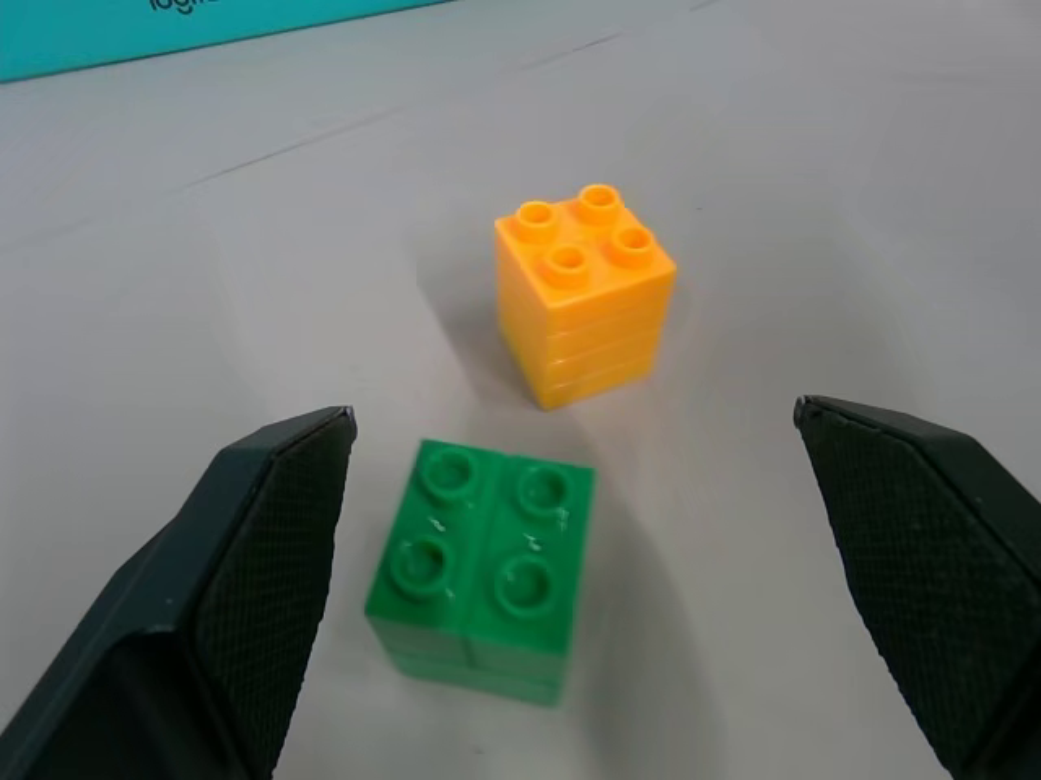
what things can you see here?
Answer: a green block, an orange block, part of a teal box and black gripper fingers
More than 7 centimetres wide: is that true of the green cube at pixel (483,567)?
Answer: no
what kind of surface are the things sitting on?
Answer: a smooth grey surface
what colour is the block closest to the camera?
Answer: green
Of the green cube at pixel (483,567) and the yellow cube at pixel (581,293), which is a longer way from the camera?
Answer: the yellow cube
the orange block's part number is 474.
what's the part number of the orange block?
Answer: 474
